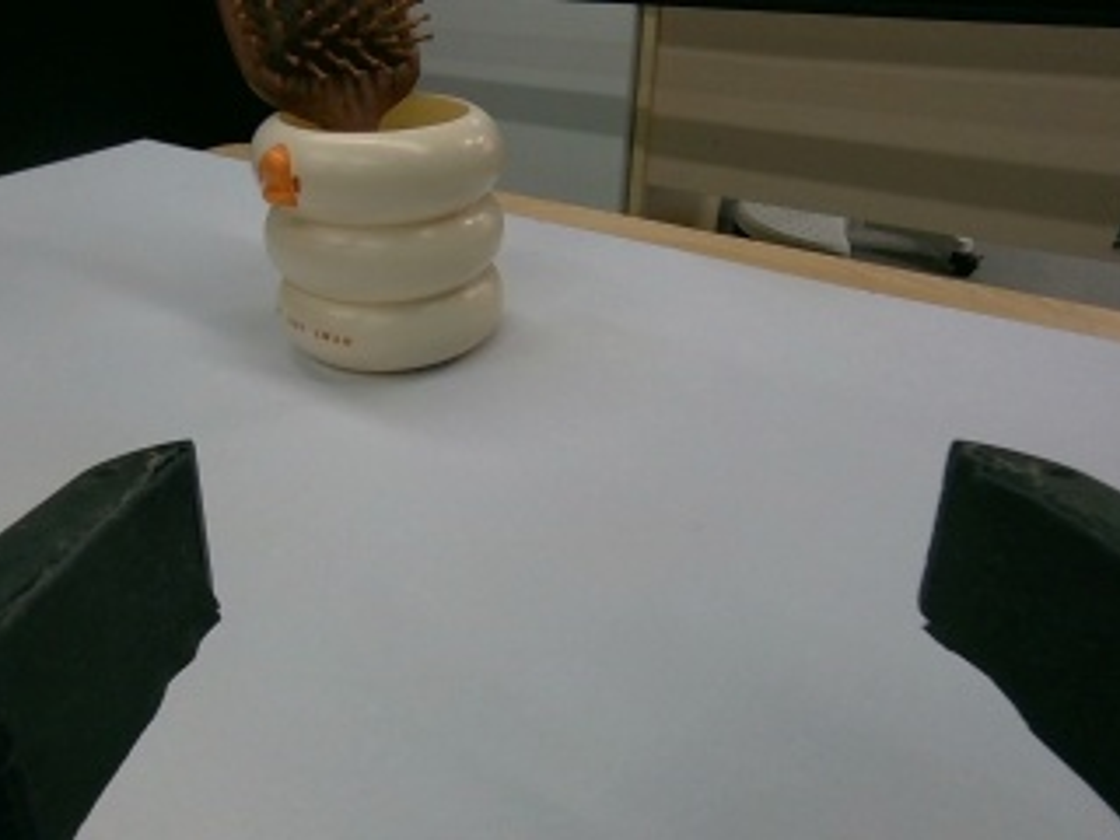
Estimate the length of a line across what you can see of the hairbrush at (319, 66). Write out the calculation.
True size ≈ 7.2 cm
Edge pixels: (239, 66), (418, 66)
Apparent size = 418 - 239 = 179 px
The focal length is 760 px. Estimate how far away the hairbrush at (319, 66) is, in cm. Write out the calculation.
Depth = focal length · true size / apparent size = 760 · 7.2 / 179 = 30.6 cm
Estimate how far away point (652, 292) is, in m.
0.400
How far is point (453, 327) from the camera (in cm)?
32.3
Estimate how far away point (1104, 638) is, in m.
0.071
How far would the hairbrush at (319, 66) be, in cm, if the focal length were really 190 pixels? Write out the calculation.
Depth = focal length · true size / apparent size = 190 · 7.2 / 179 = 7.6 cm
